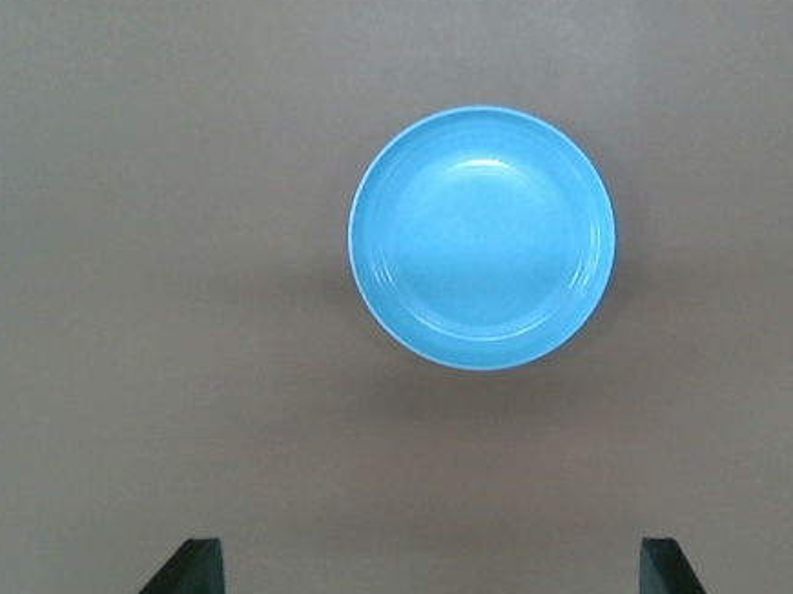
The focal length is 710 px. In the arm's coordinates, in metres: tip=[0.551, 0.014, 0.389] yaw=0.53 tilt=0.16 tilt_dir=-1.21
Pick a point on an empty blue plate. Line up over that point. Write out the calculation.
Empty blue plate: pixel (482, 237)
Spot straight below the gripper: (478, 242)
Gap right in the image ~ 0.003 m
Gap up in the image ~ 0.003 m
Image right, in the arm's axes = (cos(yaw), sin(yaw)) = (cos(0.53), sin(0.53)) = (0.863, 0.506)
Image up, in the arm's axes = (-sin(yaw), cos(yaw)) = (-0.506, 0.863)
Move = gap right * image right + gap up * image up = 0.003 * (0.863, 0.506) + 0.003 * (-0.506, 0.863) = (0.001, 0.004) m
Target = tip + move = (0.551, 0.014) + (0.001, 0.004) = (0.552, 0.018) m
Length of the move = sqrt(0.001**2 + 0.004**2) = 0.004 m
Lined up to begin with (within 0.02 m)? 0.004 < 0.02, so yes
